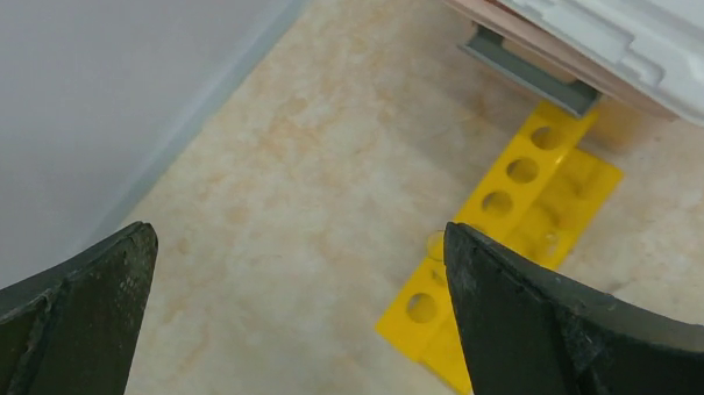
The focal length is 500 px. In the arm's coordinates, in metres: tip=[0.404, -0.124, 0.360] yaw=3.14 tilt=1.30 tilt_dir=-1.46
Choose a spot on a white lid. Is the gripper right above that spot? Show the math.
White lid: at (674, 21)
Where the gripper would land: (433, 327)
Error right in the picture: about 0.165 m
Error up in the picture: about 0.149 m
Picture right, in the arm's axes = (cos(yaw), sin(yaw)) = (cos(3.14), sin(3.14)) = (-1.000, 0.002)
Picture up, in the arm's axes = (-sin(yaw), cos(yaw)) = (-0.002, -1.000)
Move = error right * picture right + error up * picture up = 0.165 * (-1.000, 0.002) + 0.149 * (-0.002, -1.000) = (-0.165, -0.149) m
Goal = tip + move = (0.404, -0.124) + (-0.165, -0.149) = (0.239, -0.273) m
Distance to move = sqrt((-0.165)^2 + (-0.149)^2) = 0.222 m
Lined up (within 0.02 m)? 0.222 >= 0.02, so no
